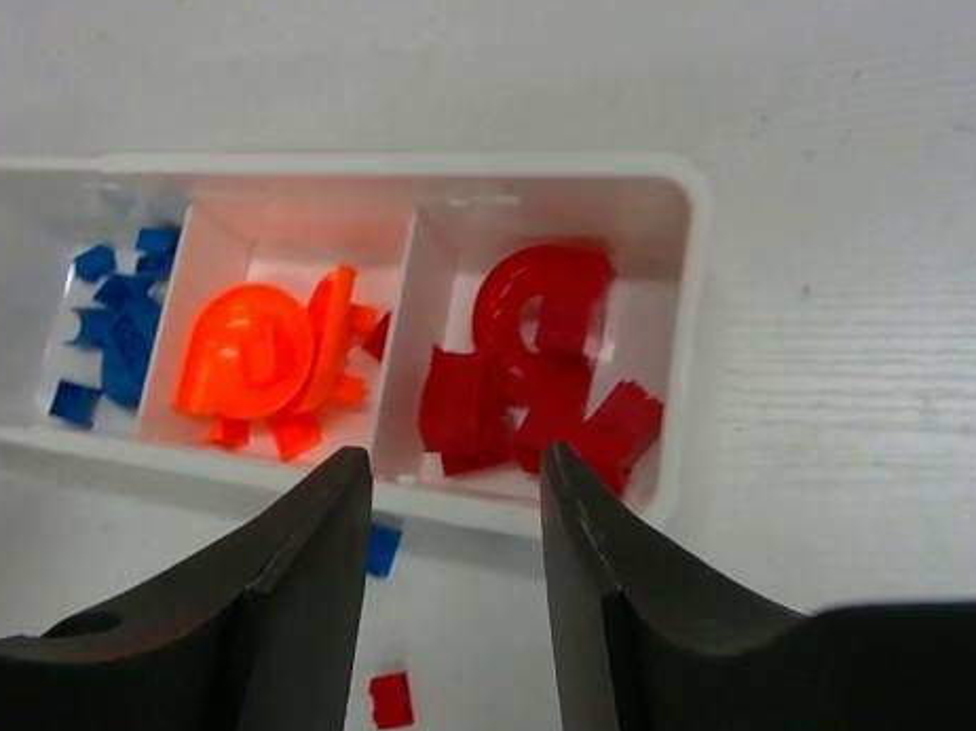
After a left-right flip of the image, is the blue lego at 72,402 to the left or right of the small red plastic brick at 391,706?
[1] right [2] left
[1]
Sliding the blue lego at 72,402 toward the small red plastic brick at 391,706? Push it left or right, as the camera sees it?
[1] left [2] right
[2]
